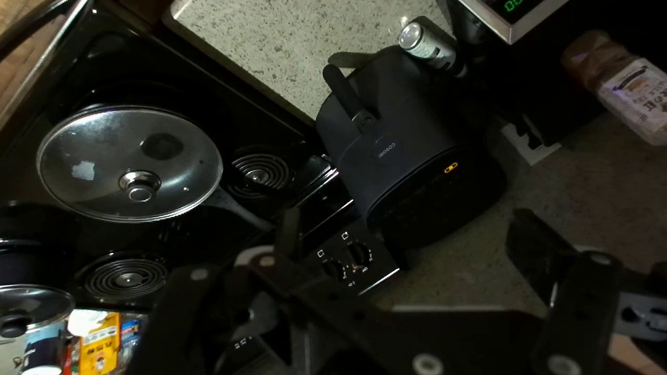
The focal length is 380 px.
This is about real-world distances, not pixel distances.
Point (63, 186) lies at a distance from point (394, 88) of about 58 centimeters.
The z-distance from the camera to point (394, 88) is 70 centimeters.
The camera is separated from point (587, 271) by 11 centimeters.
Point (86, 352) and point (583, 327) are 135 centimeters apart.
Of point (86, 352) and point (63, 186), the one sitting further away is point (86, 352).
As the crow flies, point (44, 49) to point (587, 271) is 70 centimeters.
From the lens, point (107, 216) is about 68 centimeters away.
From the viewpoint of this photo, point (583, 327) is 8 centimeters away.
